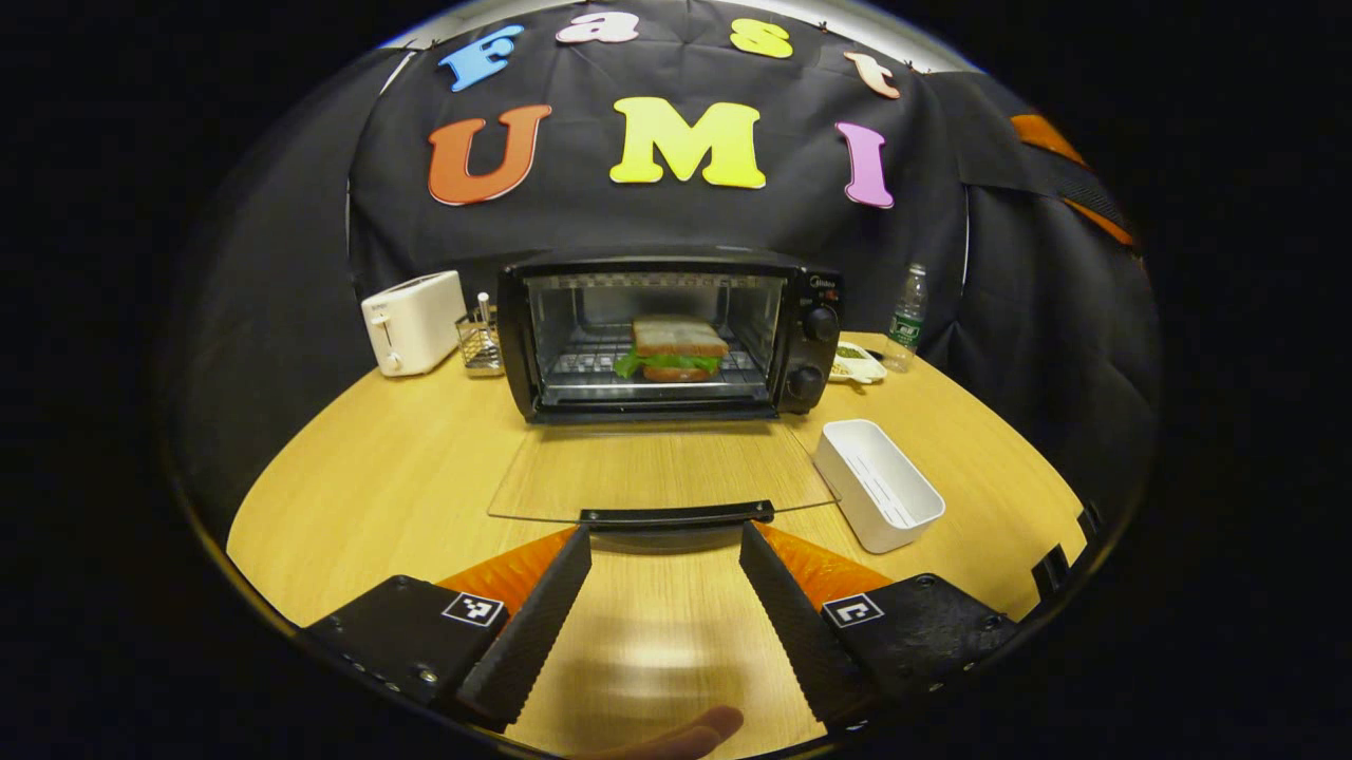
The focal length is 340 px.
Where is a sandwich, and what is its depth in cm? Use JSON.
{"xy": [678, 352], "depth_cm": 33.4}
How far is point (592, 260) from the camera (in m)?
0.250
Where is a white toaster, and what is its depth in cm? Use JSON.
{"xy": [410, 312], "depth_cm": 37.5}
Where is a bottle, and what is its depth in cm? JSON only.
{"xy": [908, 315], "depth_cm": 42.0}
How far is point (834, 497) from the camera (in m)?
0.247
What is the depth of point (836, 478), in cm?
24.6
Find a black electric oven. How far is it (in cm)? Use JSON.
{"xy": [565, 334], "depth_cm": 41.6}
